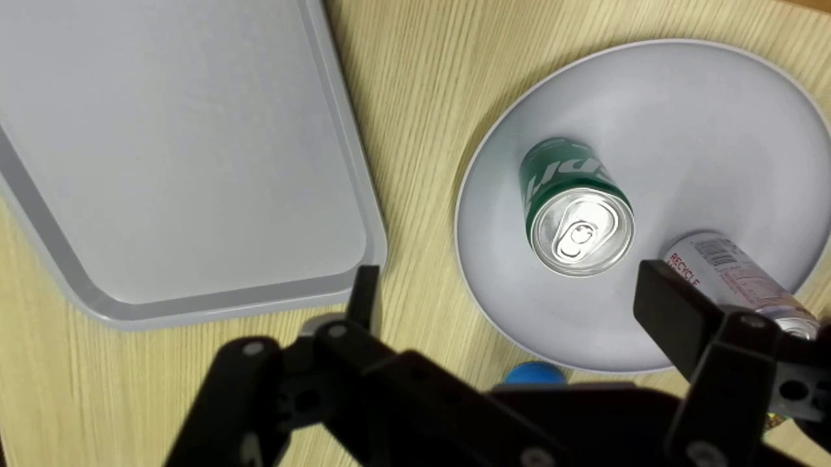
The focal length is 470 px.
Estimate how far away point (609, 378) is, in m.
0.424
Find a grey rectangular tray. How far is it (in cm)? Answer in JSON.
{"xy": [189, 193], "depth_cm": 38.7}
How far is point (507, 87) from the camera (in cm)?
32.9
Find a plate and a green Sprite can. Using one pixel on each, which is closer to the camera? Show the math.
Plate: at (702, 125), depth ≈ 32.3 cm
Green Sprite can: at (578, 209), depth ≈ 24.6 cm
Depths: 24.6 < 32.3
Answer: green Sprite can
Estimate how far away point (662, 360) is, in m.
0.398
